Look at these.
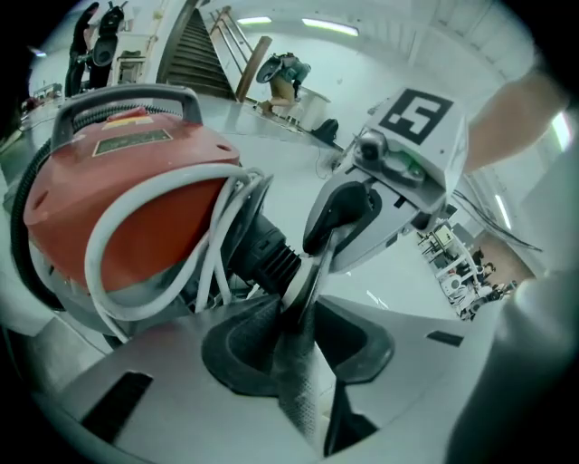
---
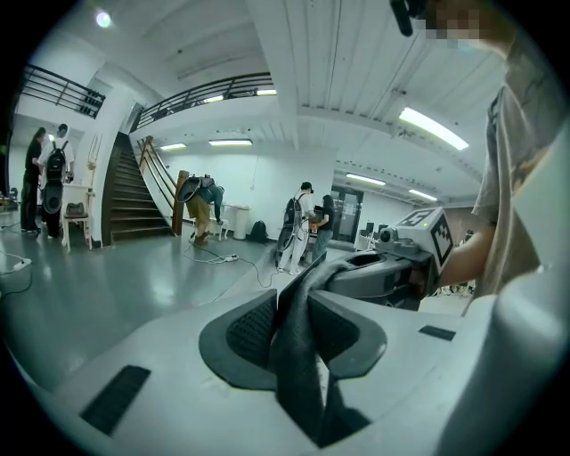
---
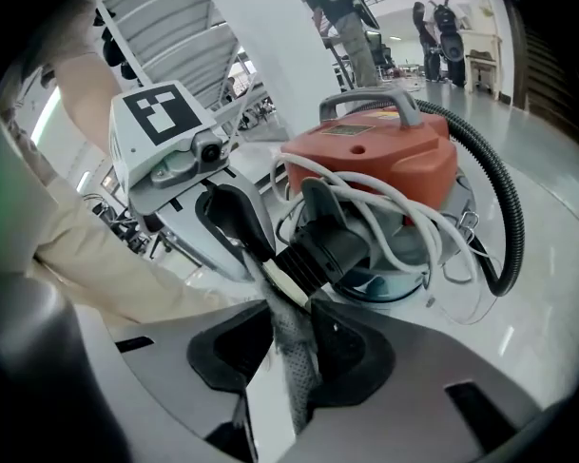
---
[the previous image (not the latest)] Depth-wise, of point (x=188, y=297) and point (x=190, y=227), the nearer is point (x=188, y=297).
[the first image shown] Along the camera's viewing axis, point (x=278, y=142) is 2.7 ft out.
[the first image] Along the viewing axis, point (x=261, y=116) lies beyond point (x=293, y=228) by 1.7 ft.
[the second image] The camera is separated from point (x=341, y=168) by 12.1 ft.
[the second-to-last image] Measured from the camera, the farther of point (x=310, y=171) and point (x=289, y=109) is point (x=310, y=171).
